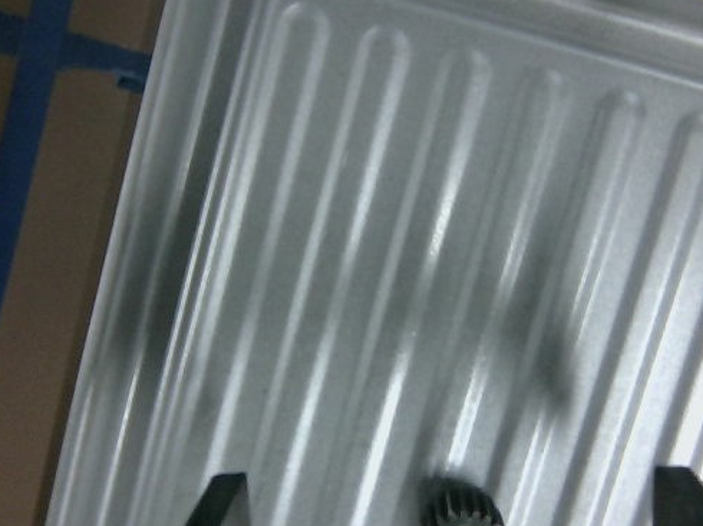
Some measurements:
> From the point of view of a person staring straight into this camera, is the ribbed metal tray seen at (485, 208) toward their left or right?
left
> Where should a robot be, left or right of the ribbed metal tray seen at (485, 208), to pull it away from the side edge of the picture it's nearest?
left
